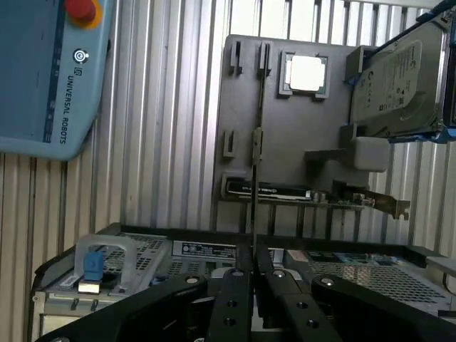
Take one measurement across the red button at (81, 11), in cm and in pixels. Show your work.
True span ≈ 2.8 cm
Edges: (67, 11), (95, 11)
Apparent span = 95 − 67 = 28 px
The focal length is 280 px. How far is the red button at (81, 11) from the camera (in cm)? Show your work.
Depth = focal length × true span / apparent span = 280 × 2.8 / 28 = 28.0 cm
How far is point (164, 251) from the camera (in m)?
0.32
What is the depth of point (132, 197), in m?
0.37
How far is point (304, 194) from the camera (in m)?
0.30
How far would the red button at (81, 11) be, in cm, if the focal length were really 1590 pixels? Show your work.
Depth = focal length × true span / apparent span = 1590 × 2.8 / 28 = 159.0 cm
